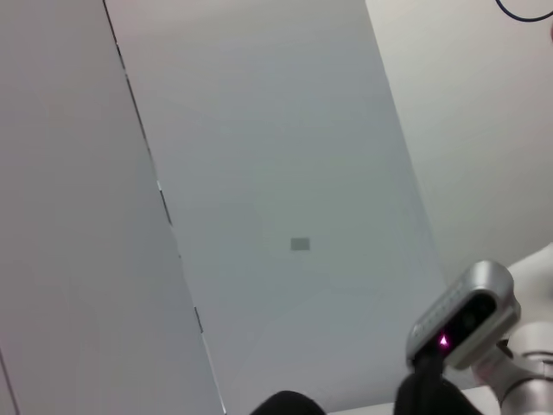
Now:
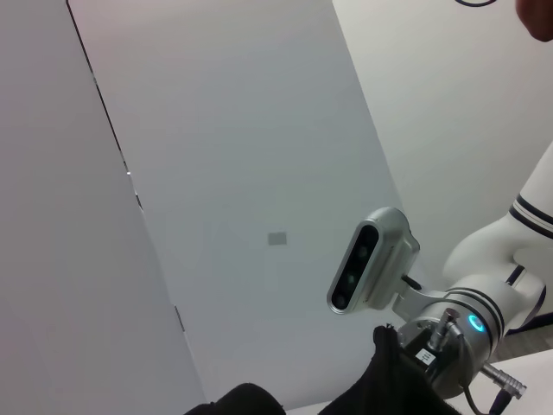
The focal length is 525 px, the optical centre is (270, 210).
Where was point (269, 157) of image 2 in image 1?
[296, 162]
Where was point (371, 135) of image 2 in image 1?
[401, 144]
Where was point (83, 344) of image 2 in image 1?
[104, 341]
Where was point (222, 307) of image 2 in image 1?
[241, 310]
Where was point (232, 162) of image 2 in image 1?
[259, 165]
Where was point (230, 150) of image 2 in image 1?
[257, 153]
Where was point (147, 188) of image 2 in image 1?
[172, 187]
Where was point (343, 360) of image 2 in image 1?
[360, 370]
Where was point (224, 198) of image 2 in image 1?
[248, 200]
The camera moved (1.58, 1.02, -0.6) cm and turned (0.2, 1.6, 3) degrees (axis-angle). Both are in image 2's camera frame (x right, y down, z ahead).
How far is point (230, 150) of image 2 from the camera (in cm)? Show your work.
Same point in image 1: (257, 153)
Lens distortion: small
Without the rotation = (257, 153) rotated by (-0.2, -1.6, -3) degrees = (239, 156)
Parallax in x = 239 - 230 = 9 px, too small to triangulate
Depth by eye ~ 87.6 cm
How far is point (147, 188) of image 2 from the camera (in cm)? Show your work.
Same point in image 1: (172, 187)
Lens distortion: small
Without the rotation = (172, 187) rotated by (-0.2, -1.6, -3) degrees = (156, 194)
Parallax in x = 156 - 147 = 9 px, too small to triangulate
Depth by eye ~ 89.8 cm
